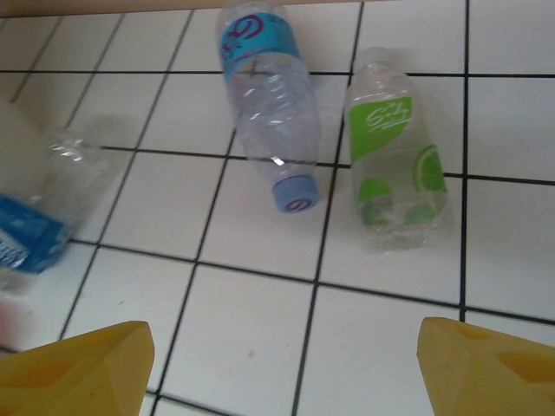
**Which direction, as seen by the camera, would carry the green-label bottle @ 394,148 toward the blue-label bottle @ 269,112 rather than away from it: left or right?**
left

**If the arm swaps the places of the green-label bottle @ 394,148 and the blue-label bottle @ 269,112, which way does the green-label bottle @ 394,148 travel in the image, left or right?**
left

